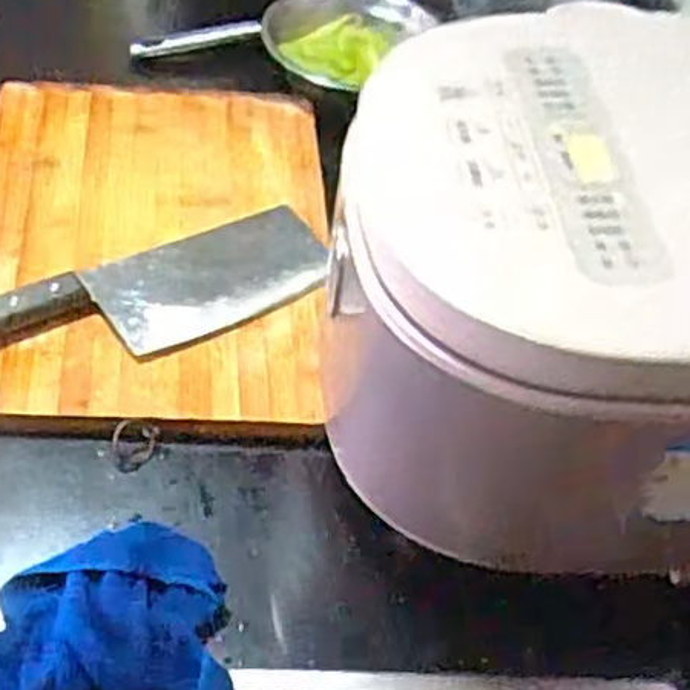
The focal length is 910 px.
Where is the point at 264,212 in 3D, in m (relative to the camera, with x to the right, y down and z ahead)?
(-0.065, -0.098, 0.716)

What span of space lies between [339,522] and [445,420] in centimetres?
8.8

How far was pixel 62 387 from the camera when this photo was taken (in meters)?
0.559

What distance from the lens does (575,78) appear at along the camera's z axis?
51.3cm

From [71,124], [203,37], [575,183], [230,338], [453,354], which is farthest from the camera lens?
[203,37]

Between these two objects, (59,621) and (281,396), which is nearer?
(59,621)

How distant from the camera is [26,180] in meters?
0.696

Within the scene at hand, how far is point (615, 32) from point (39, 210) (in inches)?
15.72

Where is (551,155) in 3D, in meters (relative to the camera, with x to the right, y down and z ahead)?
(0.093, -0.086, 0.466)

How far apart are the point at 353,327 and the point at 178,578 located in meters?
0.220

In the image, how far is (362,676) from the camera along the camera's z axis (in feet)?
1.566

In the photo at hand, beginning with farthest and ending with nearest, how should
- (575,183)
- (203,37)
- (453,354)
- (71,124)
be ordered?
(203,37), (71,124), (575,183), (453,354)

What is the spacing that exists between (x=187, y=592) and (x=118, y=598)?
0.122 feet

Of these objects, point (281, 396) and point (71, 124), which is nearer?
point (281, 396)

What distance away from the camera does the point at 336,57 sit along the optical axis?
34.10 inches

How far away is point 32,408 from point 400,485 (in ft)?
0.752

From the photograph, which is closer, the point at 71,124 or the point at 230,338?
the point at 230,338

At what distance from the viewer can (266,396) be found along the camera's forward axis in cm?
58.5

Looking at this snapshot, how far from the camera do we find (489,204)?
17.18 inches

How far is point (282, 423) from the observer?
1.886 feet

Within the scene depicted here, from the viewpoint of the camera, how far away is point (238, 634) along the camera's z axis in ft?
1.596

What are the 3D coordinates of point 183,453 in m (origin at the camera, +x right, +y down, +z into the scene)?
(-0.102, 0.068, 0.557)

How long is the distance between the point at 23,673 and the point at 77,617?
4.1 cm
